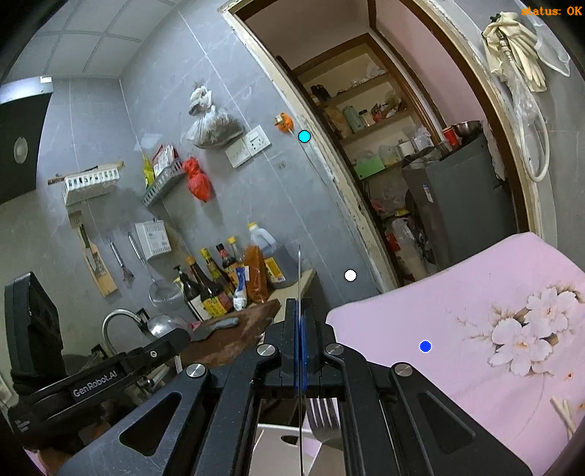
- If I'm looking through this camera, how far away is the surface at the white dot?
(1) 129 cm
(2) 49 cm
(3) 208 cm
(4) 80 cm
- 4
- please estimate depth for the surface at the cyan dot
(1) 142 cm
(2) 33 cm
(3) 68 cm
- 3
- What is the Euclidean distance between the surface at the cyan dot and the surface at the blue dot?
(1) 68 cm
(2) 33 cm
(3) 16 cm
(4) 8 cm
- 1
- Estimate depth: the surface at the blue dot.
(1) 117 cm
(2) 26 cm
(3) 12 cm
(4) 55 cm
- 2
